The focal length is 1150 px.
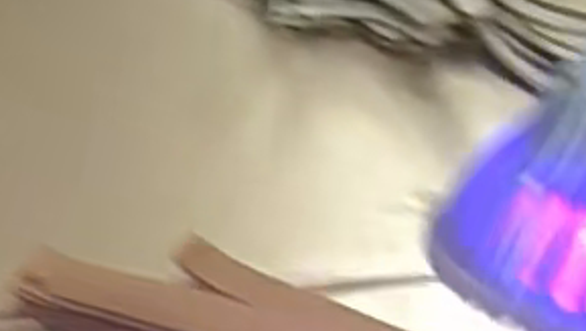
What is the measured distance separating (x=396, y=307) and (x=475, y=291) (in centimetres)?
33.3

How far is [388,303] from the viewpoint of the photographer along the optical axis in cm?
53.8

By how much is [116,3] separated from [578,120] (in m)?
0.523

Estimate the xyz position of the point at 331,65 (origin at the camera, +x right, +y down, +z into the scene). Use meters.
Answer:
(0.022, -0.057, 0.661)

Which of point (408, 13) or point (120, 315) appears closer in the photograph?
point (120, 315)

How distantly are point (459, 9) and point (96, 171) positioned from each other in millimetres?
222

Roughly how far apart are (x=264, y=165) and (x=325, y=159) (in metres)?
0.034

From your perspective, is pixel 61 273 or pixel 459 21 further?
pixel 459 21

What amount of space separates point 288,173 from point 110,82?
11.6cm

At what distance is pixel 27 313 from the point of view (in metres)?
0.524

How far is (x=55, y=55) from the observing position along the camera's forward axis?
67.0cm

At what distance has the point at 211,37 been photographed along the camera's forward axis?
668mm

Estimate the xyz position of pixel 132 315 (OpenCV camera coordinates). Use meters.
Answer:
(-0.069, 0.065, 0.511)

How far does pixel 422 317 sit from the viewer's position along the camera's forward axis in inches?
20.78

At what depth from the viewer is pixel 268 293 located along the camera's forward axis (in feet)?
1.751

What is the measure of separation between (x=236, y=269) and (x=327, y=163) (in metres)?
0.100

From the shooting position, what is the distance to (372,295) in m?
0.540

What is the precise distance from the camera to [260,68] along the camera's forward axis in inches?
25.86

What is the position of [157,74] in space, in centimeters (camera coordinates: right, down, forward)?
(-7.5, -5.1, 65.3)

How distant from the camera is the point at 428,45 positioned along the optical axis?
663 millimetres

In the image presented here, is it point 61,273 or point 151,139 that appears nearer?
point 61,273
